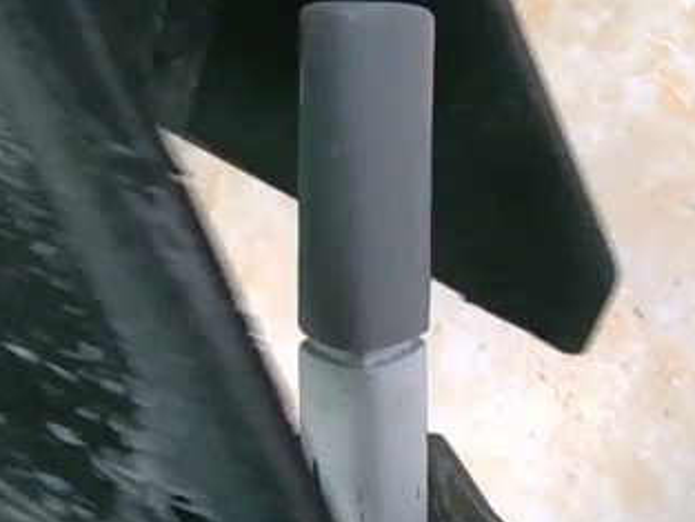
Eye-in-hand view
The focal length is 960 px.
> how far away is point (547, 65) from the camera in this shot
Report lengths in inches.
About 17.2 inches from the camera.
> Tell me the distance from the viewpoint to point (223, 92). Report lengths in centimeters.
It's about 14.4 centimeters away.
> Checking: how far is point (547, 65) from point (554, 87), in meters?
Close to 0.015 meters.
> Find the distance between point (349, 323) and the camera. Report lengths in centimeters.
That's 8.6 centimeters.
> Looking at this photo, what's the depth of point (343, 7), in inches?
About 3.4 inches from the camera.
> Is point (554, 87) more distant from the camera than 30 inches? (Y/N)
N
